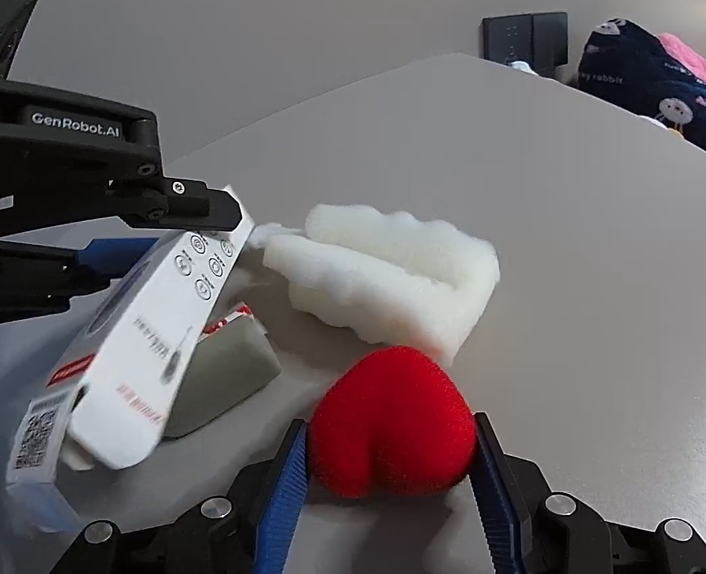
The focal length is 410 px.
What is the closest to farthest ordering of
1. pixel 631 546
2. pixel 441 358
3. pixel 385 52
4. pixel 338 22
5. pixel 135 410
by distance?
pixel 631 546, pixel 135 410, pixel 441 358, pixel 338 22, pixel 385 52

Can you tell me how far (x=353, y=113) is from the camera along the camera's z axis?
12.26 inches

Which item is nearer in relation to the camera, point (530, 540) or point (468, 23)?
point (530, 540)

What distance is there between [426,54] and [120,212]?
0.380 meters

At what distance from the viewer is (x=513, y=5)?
0.392 metres

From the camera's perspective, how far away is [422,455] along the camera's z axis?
9.5 centimetres

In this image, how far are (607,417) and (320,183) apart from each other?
7.75 inches

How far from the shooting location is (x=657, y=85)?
13.88 inches

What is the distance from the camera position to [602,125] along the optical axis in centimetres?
25.1

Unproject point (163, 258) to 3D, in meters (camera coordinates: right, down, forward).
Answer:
(-0.063, -0.010, 0.126)

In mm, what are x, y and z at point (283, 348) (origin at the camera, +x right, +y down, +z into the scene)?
(-28, 25, 164)

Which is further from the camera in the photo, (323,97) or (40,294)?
(323,97)

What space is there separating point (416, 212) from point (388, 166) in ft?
0.171

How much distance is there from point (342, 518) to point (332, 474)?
24 mm

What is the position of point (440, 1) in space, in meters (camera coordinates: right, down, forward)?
(0.083, -0.303, 0.350)

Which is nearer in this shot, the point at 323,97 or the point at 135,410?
the point at 135,410

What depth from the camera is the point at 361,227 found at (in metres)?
0.156

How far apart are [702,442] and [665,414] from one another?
0.019 metres

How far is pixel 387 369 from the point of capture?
0.361 feet

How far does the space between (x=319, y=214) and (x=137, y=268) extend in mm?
75

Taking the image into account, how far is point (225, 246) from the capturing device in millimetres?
163

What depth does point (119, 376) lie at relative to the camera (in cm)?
8.3

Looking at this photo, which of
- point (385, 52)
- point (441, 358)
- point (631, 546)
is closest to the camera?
point (631, 546)
